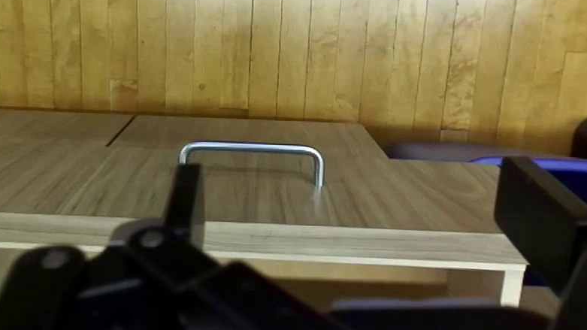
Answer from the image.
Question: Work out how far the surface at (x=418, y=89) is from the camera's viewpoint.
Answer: About 1.163 m from the camera.

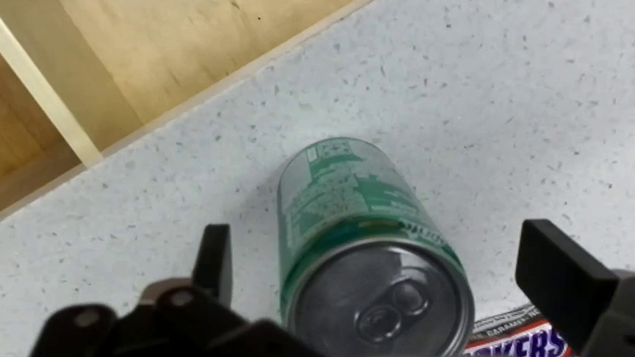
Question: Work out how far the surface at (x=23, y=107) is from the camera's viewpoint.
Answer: About 1.072 m from the camera.

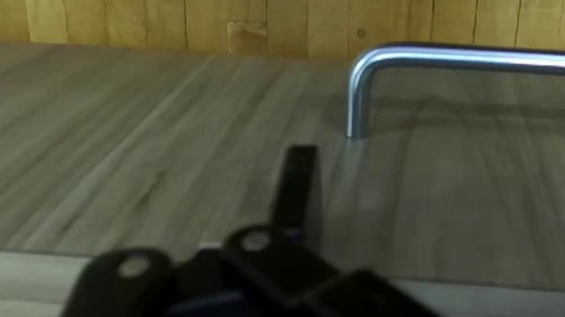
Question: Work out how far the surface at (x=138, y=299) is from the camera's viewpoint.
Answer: About 0.106 m from the camera.

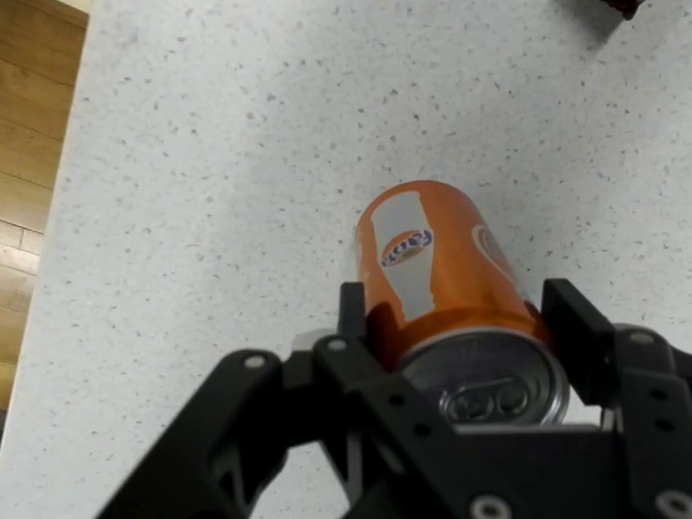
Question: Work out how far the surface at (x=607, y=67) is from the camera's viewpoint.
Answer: About 0.214 m from the camera.

